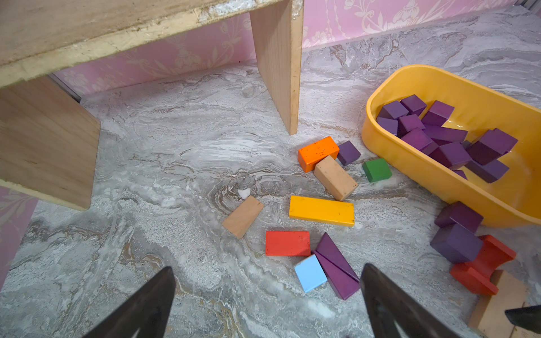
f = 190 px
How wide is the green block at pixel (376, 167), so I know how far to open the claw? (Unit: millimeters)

about 35 millimeters

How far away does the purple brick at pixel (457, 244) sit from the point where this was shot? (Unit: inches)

about 9 inches

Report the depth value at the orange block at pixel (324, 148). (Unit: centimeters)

about 30 centimeters

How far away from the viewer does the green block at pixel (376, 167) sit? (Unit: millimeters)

about 294 millimeters

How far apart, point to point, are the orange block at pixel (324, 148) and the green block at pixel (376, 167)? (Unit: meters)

about 0.08 meters

